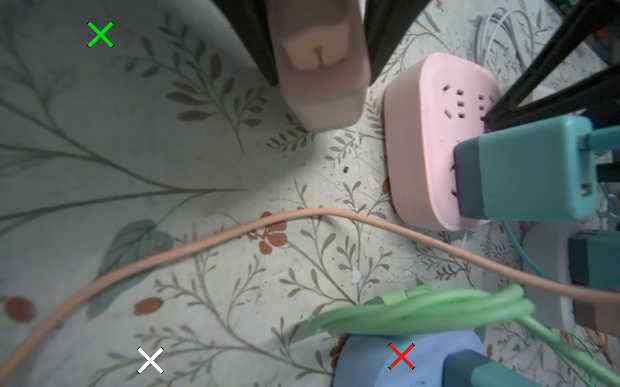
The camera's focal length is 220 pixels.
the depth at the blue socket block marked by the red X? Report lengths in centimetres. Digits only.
10.1

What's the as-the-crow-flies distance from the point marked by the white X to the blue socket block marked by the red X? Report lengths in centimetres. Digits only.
10.3

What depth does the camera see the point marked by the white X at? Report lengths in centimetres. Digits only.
7.9

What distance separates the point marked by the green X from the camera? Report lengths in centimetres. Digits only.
7.5

